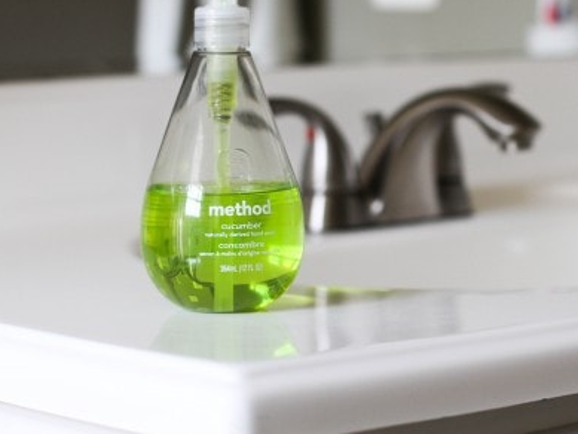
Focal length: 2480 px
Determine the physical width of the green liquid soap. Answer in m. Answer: 0.08 m.
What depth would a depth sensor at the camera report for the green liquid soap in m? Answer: 1.24 m.
